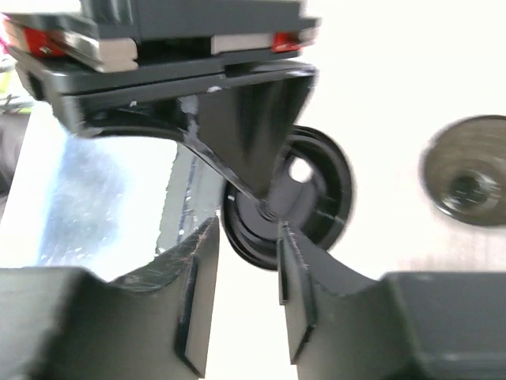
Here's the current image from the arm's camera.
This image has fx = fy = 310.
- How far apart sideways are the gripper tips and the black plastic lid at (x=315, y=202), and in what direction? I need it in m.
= 0.040 right
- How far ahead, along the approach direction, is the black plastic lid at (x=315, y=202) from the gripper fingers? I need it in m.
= 0.035
